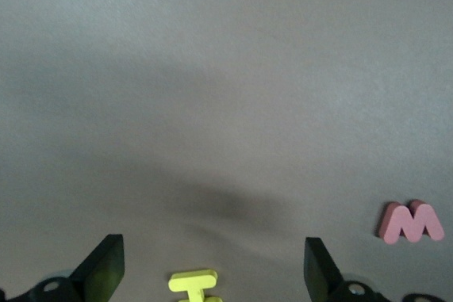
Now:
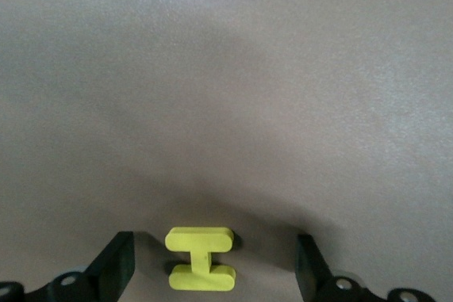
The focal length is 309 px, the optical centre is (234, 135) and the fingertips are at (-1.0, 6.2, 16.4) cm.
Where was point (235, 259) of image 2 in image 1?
[220, 291]
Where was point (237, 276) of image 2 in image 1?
out of view
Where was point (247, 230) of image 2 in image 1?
[227, 271]
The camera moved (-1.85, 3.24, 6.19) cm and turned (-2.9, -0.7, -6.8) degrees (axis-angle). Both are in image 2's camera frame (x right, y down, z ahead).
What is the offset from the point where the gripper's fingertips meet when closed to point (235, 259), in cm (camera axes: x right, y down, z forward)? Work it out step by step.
In image 1: (220, 291)
Lens distortion: small
Without the rotation = (220, 291) rotated by (2.9, 0.7, 6.8) degrees = (207, 269)
Parallax in x = 207 - 235 = -28 px
Pixels from centre = 207 - 234 = -27 px
Depth = (focal length * move right - pixels from centre * move ahead) / parallax = (309 * (-1.85) - (-27) * 6.19) / (-28) = (-571.65 - (-167.13)) / (-28) = -404.52 / (-28) = 14.4 cm
Right of the camera = (x - centre x) * depth / focal length = (235 - 234) * 14.4 / 309 = 0.0 cm
Down from the camera = (y - centre y) * depth / focal length = (259 - 135) * 14.4 / 309 = 5.8 cm
From the fingertips = (right, down, depth) - fingertips = (0.0, 5.8, 14.4) - (-1.0, 6.2, 16.4) = (1.0, -0.4, -2.0) cm
Would the fingertips close on that exact spot? yes
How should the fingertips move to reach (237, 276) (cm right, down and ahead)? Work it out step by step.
In image 1: out of view, so can't triangulate
Depth ≈ 15.0 cm
Right of the camera = (x - centre x) * depth / focal length = (237 - 234) * 15.0 / 309 = 0.1 cm
Down from the camera = (y - centre y) * depth / focal length = (276 - 135) * 15.0 / 309 = 6.8 cm
From the fingertips = (right, down, depth) - fingertips = (0.1, 6.8, 15.0) - (-1.0, 6.2, 16.4) = (1.1, 0.6, -1.4) cm
Would the fingertips close on that exact spot? yes
